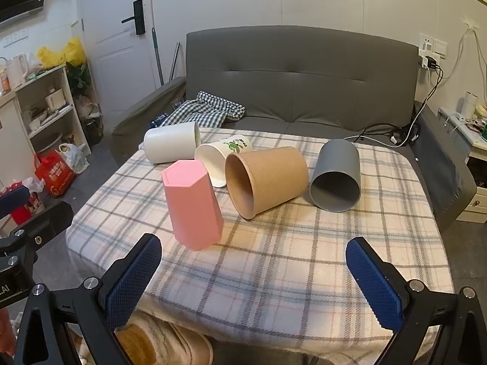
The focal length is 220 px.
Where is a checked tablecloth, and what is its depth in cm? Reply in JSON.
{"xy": [291, 255], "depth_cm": 24.7}
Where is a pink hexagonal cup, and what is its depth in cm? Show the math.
Location: (193, 204)
Endpoints: (168, 211), (216, 197)
Apparent size = sqrt((216 - 168)^2 + (211 - 197)^2) = 50 px
True size ≈ 5.5 cm
Distance = focal length * true size / apparent size = 220 * 5.5 / 50 = 24.2 cm
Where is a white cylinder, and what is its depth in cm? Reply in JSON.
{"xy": [171, 147], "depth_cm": 37.8}
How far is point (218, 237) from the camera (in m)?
0.264
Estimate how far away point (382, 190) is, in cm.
32.5
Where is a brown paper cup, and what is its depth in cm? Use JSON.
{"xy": [266, 179], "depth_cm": 25.4}
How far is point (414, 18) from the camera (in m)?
0.645
